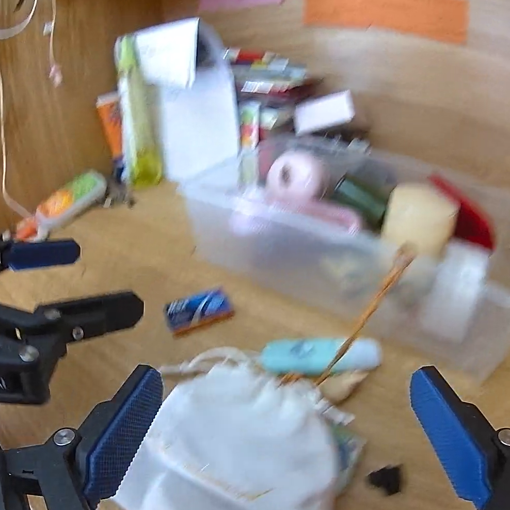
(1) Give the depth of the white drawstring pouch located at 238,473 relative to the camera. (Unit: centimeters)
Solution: 11.3cm
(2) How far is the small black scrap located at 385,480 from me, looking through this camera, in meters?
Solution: 0.136m
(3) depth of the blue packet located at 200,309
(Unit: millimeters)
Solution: 227mm
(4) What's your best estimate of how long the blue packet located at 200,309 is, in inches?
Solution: 1.9in
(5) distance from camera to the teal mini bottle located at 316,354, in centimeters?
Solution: 19.0cm
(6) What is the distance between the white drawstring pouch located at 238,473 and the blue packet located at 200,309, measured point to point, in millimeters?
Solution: 135mm
